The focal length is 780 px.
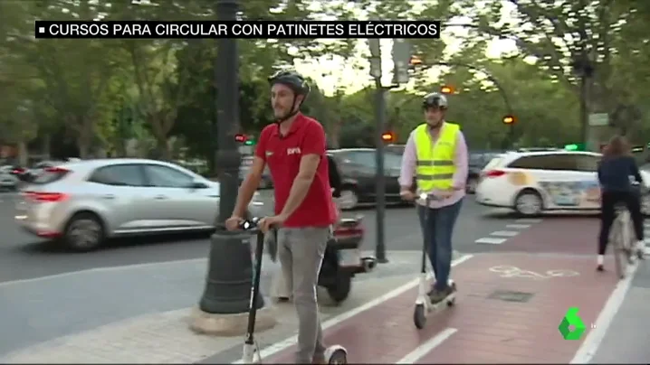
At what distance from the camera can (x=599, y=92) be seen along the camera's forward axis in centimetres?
2659

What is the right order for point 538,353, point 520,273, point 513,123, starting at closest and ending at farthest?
point 538,353
point 520,273
point 513,123

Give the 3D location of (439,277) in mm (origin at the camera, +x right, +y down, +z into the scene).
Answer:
(1011, 843, 6883)

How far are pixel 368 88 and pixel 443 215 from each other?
121ft

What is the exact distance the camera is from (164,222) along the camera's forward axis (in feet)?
43.9

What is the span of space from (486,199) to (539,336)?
12.1 m

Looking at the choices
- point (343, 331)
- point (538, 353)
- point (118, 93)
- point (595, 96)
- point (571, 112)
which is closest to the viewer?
point (538, 353)

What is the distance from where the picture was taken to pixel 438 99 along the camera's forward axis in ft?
21.3

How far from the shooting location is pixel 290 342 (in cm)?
592

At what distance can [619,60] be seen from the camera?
25.2 m

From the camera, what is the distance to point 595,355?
5.21m

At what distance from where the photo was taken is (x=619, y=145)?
30.4 feet

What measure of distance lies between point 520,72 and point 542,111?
21.9 meters

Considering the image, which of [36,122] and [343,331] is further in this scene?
[36,122]

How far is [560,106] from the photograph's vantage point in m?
54.7

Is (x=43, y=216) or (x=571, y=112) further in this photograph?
(x=571, y=112)

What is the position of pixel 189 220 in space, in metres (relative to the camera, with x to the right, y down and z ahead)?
(-2.38, 0.68, 13.70)

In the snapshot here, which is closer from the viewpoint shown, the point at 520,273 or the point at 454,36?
the point at 520,273

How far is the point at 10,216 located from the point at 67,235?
8040 mm

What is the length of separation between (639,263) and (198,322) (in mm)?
6334

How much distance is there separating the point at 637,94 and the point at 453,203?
26892mm

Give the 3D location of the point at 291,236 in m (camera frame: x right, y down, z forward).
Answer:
(-0.20, 0.32, 4.70)

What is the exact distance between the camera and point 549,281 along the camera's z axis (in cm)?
863
